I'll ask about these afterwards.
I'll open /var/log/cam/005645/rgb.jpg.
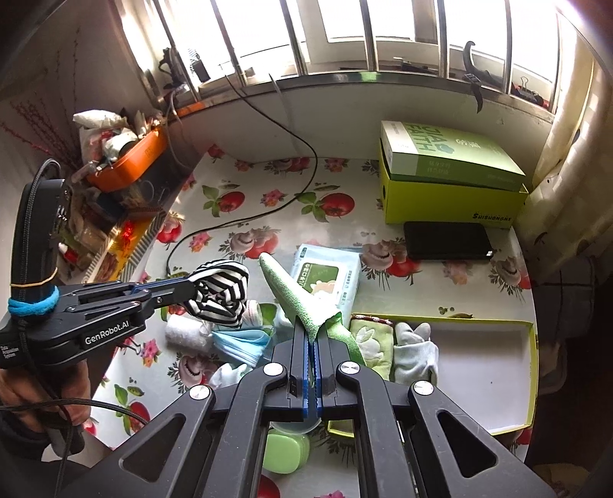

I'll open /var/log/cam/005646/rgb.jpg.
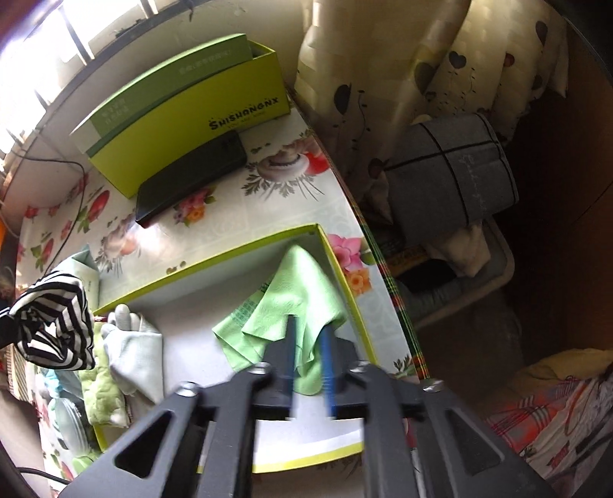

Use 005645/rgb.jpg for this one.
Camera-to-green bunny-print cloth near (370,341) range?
25.4 cm
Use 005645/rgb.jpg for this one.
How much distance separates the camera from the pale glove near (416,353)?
23.0 cm
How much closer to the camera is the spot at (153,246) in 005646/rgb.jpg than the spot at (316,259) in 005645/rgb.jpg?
8.7 cm
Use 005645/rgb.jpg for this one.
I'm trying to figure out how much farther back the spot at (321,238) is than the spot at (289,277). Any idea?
27.5 cm
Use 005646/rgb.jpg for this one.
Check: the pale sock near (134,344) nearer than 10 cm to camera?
no
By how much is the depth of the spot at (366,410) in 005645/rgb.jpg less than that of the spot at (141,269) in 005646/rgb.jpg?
15.8 cm
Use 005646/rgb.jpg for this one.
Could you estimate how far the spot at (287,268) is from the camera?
16.5 cm
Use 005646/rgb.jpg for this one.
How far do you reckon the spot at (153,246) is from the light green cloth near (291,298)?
18.1 cm
